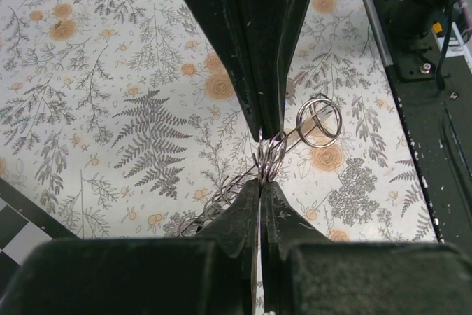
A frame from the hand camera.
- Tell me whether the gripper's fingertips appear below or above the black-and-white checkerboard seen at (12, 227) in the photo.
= above
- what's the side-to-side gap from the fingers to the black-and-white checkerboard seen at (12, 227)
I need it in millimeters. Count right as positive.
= -274
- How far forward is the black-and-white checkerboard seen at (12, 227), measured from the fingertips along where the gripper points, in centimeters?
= 6.1
